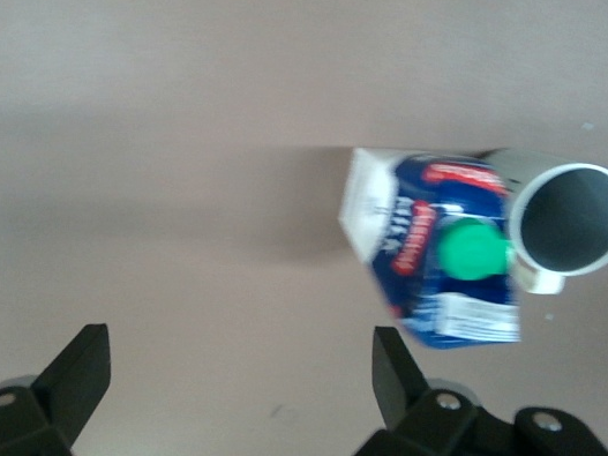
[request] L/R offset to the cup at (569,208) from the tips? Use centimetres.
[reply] right by 25.7
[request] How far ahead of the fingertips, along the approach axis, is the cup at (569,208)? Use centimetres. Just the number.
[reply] 20.4
